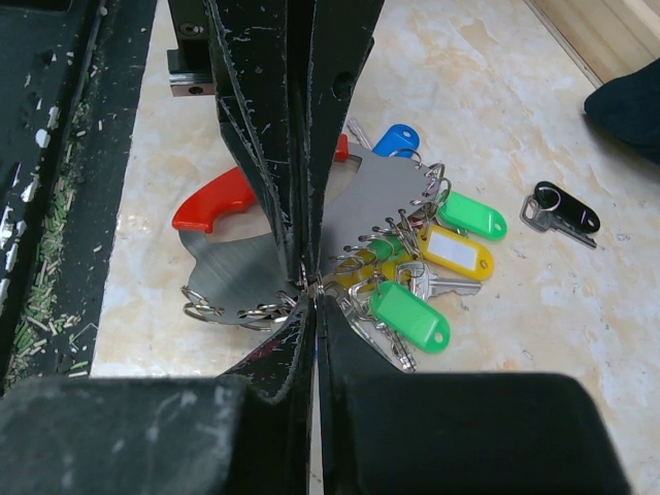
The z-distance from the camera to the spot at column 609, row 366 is 22.5 cm.
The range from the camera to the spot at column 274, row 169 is 13.6 cm.
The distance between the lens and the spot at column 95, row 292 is 20.9 cm.
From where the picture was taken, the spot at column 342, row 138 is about 24.7 cm away.
